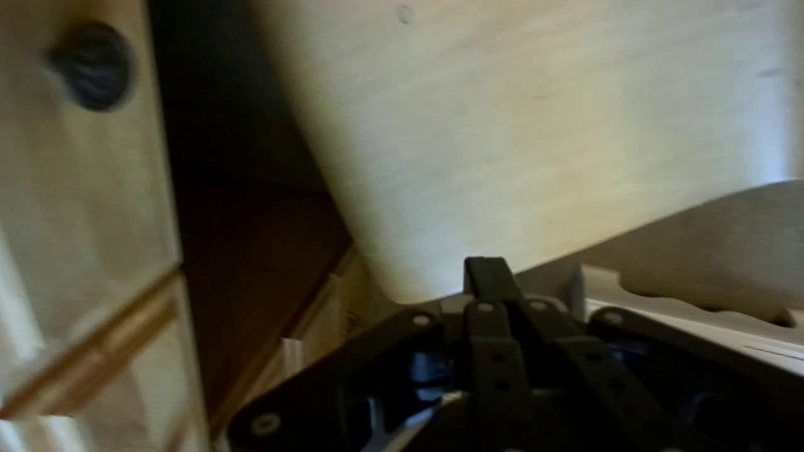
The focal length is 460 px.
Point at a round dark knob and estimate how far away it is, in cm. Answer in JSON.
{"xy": [98, 66], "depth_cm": 16.1}
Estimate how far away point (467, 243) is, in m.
0.449
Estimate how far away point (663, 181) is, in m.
0.391
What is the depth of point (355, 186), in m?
0.450
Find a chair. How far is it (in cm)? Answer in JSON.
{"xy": [502, 126], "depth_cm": 39.8}
